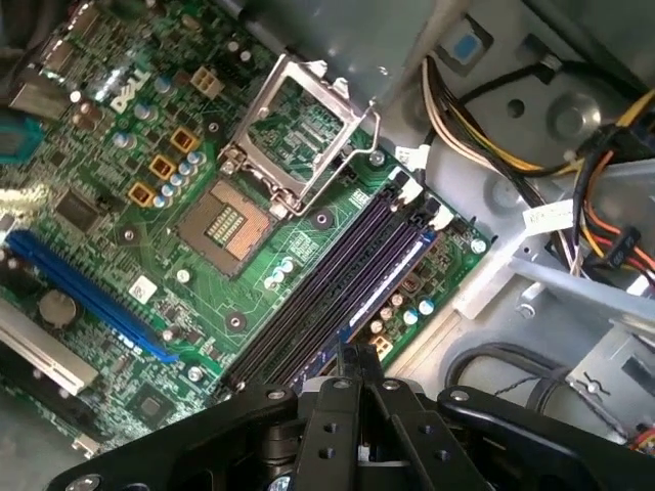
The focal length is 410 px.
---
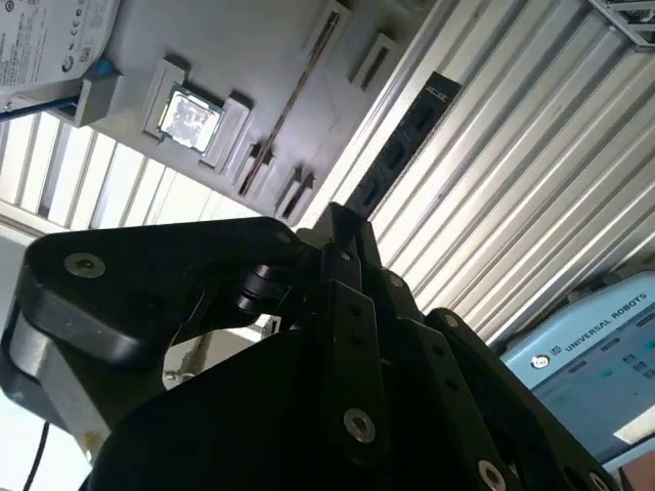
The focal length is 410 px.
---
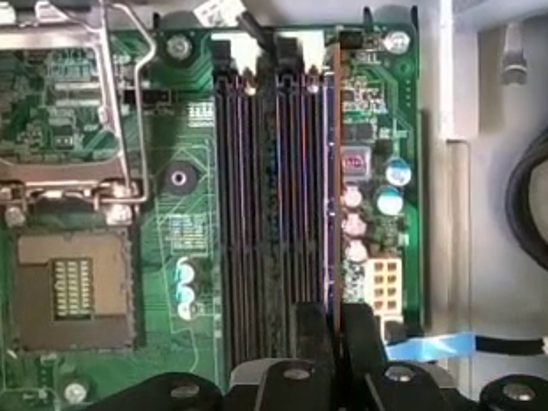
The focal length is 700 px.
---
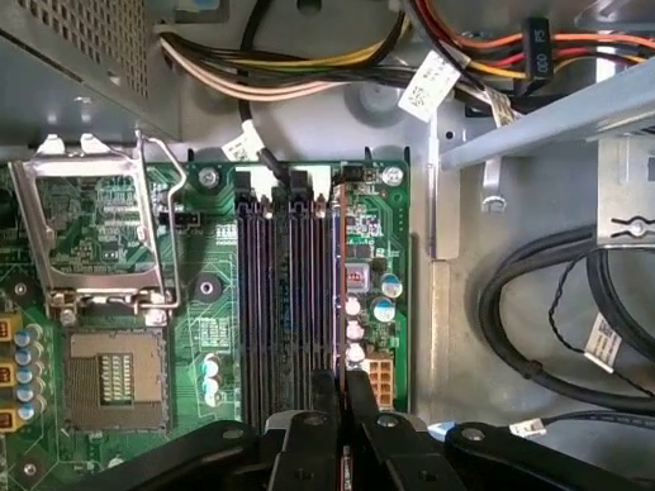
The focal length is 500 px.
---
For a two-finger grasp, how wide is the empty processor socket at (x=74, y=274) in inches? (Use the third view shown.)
I'd estimate 1.6 inches.
